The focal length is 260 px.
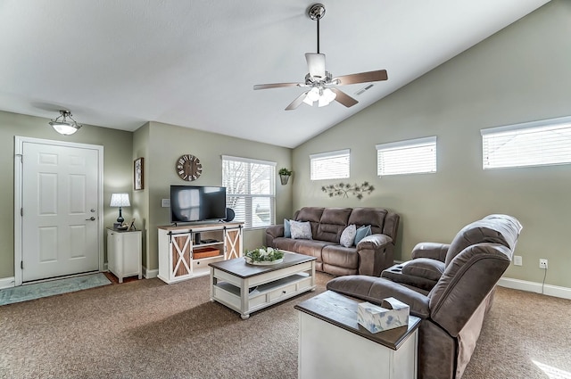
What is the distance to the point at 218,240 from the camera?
461 centimetres

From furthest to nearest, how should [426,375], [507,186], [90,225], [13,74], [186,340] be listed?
[90,225], [507,186], [13,74], [186,340], [426,375]

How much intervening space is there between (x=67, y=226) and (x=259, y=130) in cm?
356

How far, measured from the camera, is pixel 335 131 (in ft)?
18.2

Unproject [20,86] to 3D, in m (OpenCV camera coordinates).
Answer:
(-3.06, -1.19, 3.06)

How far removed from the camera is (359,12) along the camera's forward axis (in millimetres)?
2838

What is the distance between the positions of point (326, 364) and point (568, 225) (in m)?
3.68

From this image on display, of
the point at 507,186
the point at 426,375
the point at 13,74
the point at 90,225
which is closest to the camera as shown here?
the point at 426,375

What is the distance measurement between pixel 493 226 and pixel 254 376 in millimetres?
1901

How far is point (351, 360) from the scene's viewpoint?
1.45 metres

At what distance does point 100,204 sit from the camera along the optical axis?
14.8ft

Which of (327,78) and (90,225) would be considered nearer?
(327,78)

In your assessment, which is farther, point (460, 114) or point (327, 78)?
point (460, 114)

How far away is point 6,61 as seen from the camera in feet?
8.75

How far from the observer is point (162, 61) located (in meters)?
2.95

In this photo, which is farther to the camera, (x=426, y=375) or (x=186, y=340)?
(x=186, y=340)

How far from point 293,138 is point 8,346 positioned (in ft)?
16.5

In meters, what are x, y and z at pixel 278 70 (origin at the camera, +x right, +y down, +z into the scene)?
(-0.09, -1.55, 3.47)

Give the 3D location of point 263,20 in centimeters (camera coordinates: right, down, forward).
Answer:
(-22, -172, 270)

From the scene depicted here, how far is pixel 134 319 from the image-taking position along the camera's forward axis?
276 cm

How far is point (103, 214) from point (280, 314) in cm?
363

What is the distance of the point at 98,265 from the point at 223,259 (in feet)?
7.01

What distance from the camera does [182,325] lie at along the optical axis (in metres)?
2.61
